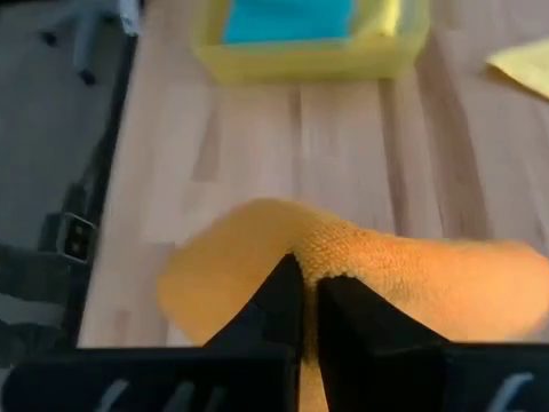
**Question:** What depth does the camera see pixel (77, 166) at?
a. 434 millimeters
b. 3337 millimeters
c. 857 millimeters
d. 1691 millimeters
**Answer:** a.

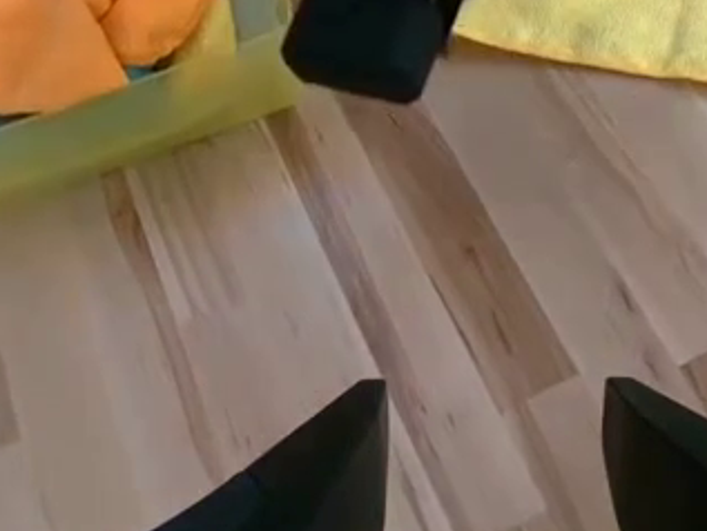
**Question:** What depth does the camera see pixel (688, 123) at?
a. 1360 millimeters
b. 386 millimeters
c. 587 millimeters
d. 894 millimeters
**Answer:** b.

